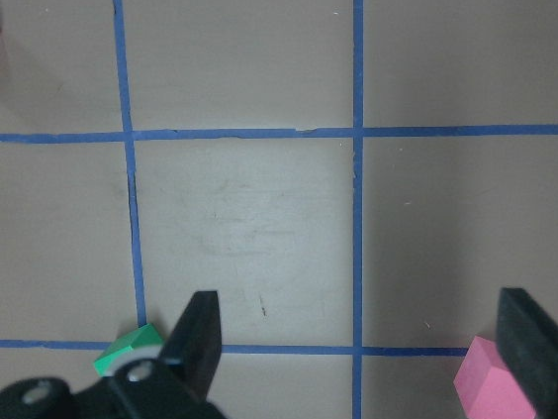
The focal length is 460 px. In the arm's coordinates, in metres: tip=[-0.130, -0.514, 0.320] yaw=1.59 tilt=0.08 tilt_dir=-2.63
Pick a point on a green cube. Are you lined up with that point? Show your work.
Green cube: pixel (145, 336)
Where the gripper would land: (354, 180)
Error right in the image ≈ -0.227 m
Error up in the image ≈ -0.166 m
Image right, in the arm's axes = (cos(yaw), sin(yaw)) = (cos(1.59), sin(1.59)) = (-0.019, 1.000)
Image up, in the arm's axes = (-sin(yaw), cos(yaw)) = (-1.000, -0.019)
Move = error right × image right + error up × image up = -0.227 × (-0.019, 1.000) + (-0.166) × (-1.000, -0.019) = (0.170, -0.224) m
Target = tip + move = (-0.130, -0.514) + (0.170, -0.224) = (0.040, -0.738) m
Distance to move = √(0.170² + (-0.224)²) = 0.281 m
Lined up (within 0.02 m)? 0.281 ≥ 0.02, so no
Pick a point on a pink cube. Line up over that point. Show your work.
Pink cube: pixel (493, 400)
Where the gripper would land: (354, 180)
Error right in the image ≈ 0.130 m
Error up in the image ≈ -0.205 m
Image right, in the arm's axes = (cos(yaw), sin(yaw)) = (cos(1.59), sin(1.59)) = (-0.019, 1.000)
Image up, in the arm's axes = (-sin(yaw), cos(yaw)) = (-1.000, -0.019)
Move = error right × image right + error up × image up = 0.130 × (-0.019, 1.000) + (-0.205) × (-1.000, -0.019) = (0.203, 0.134) m
Target = tip + move = (-0.130, -0.514) + (0.203, 0.134) = (0.073, -0.380) m
Distance to move = √(0.203² + 0.134²) = 0.243 m
Lined up to begin with (within 0.02 m)? 0.243 ≥ 0.02, so no
